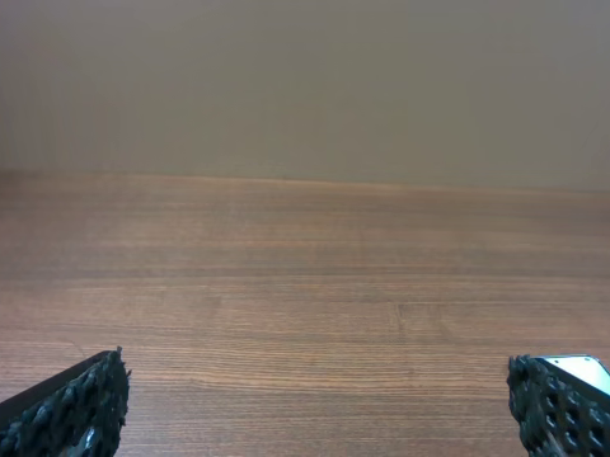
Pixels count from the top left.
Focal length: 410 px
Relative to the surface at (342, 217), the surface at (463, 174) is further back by 0.086 metres.
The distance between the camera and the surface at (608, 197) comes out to 0.604 metres.
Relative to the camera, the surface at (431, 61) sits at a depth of 0.540 metres.
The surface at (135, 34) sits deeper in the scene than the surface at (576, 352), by 0.210 metres.
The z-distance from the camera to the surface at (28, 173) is 0.637 metres.
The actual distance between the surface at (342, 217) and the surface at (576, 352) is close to 0.294 metres.
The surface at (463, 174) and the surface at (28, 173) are 0.657 metres apart.
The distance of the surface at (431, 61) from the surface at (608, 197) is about 0.351 metres.
